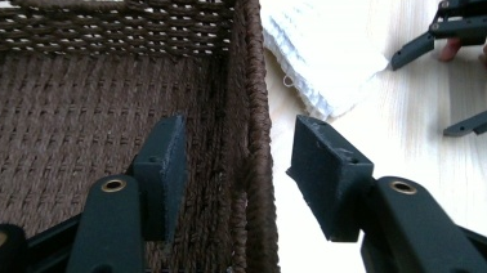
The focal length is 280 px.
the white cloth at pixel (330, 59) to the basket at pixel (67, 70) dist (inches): 9.6
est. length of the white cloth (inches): 4.1
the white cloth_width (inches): 2.8
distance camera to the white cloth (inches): 9.4
